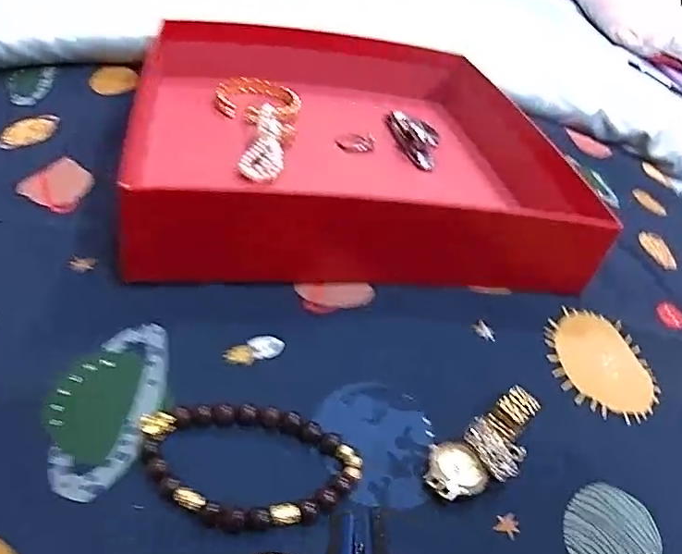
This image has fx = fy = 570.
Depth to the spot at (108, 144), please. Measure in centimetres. About 32.0 centimetres from the camera.
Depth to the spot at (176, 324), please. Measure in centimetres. About 22.3 centimetres from the camera.
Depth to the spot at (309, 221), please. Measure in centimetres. About 23.1 centimetres from the camera.
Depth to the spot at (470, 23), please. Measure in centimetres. About 62.6 centimetres from the camera.
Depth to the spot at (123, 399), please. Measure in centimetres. About 19.2 centimetres from the camera.
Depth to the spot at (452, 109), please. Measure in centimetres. About 45.1 centimetres from the camera.
